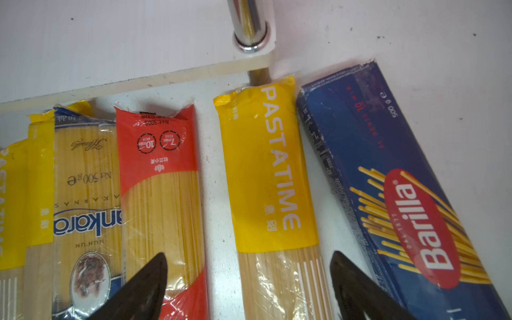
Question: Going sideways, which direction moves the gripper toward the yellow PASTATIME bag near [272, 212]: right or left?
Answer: right

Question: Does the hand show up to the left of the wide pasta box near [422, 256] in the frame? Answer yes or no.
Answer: Yes

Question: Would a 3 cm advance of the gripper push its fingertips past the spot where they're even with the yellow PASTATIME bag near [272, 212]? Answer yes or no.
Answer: No

